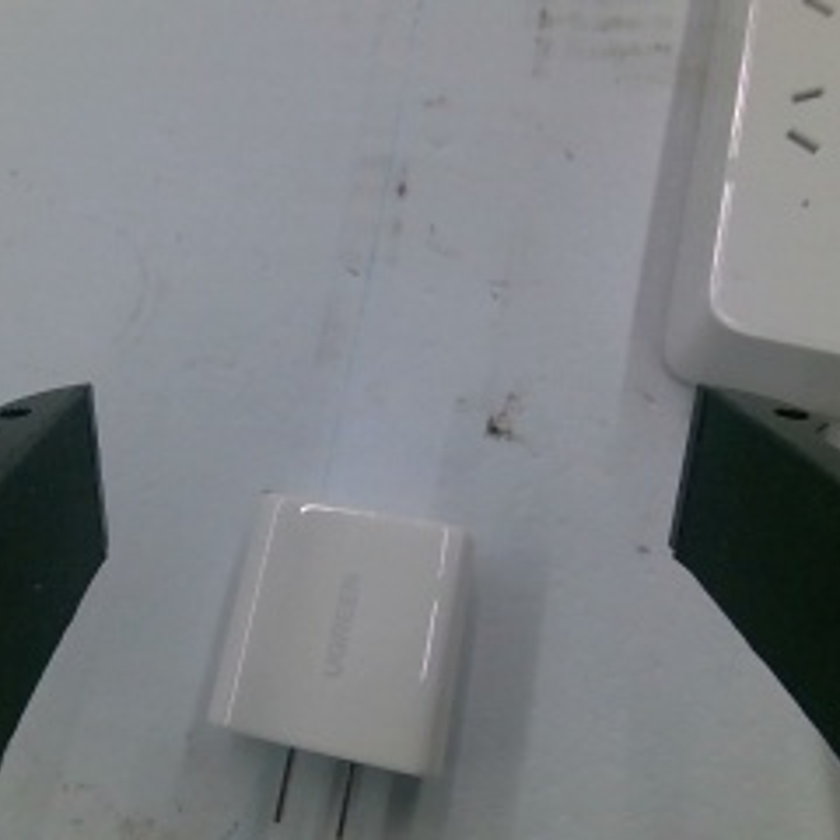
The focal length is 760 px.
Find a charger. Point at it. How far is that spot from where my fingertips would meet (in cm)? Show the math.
Where the fingertips would meet: pixel (387, 470), depth ≈ 11.4 cm
Charger: pixel (334, 677), depth ≈ 14.9 cm
Ahead = object depth - fingertip depth = 14.9 - 11.4 = 3.5 cm
Right of the fingertips ≈ -0.7 cm
Down from the fingertips ≈ 4.3 cm
Straight-line distance = sqrt(ahead^2 + right^2 + down^2) = sqrt(3.5^2 + (-0.7)^2 + 4.3^2) = 5.6 cm
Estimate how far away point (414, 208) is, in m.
0.214
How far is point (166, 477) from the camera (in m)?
0.195
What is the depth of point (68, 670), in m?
0.181
